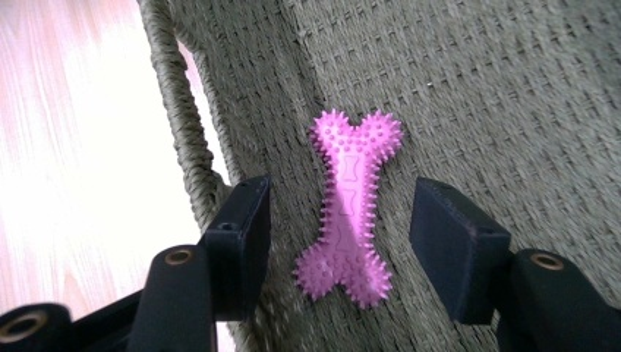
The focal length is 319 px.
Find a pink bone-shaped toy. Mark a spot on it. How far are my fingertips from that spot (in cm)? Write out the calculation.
Where the fingertips would meet: pixel (334, 200), depth ≈ 11.2 cm
Pink bone-shaped toy: pixel (349, 206), depth ≈ 18.8 cm
Forward = object depth - fingertip depth = 18.8 - 11.2 = 7.6 cm
Right of the fingertips ≈ 1.5 cm
Down from the fingertips ≈ 0.9 cm
Distance = sqrt(forward^2 + right^2 + down^2) = sqrt(7.6^2 + 1.5^2 + 0.9^2) = 7.8 cm
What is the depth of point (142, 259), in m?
0.240
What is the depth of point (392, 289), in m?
0.206
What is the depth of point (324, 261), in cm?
18.8
